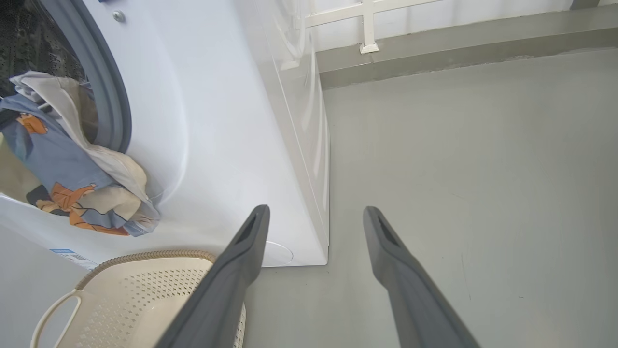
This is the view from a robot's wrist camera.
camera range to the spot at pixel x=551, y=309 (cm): 30.2
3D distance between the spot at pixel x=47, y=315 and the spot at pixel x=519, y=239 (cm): 72.7
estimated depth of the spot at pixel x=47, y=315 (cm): 31.6
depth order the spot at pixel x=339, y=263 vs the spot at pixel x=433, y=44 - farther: spot at pixel x=433, y=44
